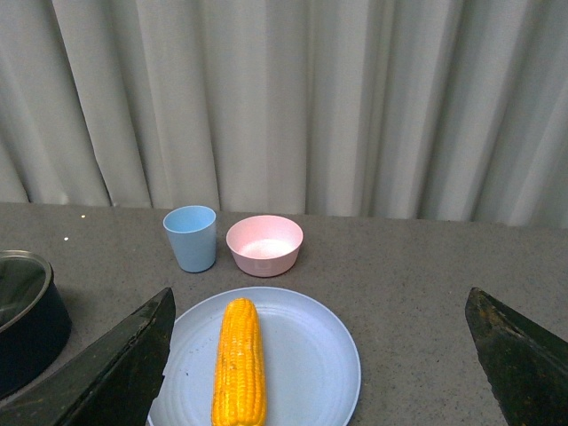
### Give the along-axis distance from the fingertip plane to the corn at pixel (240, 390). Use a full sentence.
Moving straight along its axis, the tool tip reaches the level of the corn at pixel (240, 390) after 12.2 cm.

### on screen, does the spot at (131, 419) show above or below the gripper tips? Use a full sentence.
In the photo, the spot at (131, 419) is below the gripper tips.

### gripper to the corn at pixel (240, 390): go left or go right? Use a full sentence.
In the photo, the corn at pixel (240, 390) is found to the left of the gripper.

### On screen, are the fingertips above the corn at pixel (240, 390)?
Yes.

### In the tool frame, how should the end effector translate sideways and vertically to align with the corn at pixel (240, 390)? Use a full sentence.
The in-plane displacement from the gripper axis to the corn at pixel (240, 390) amounts to 4.9 cm left and 22.8 cm down.

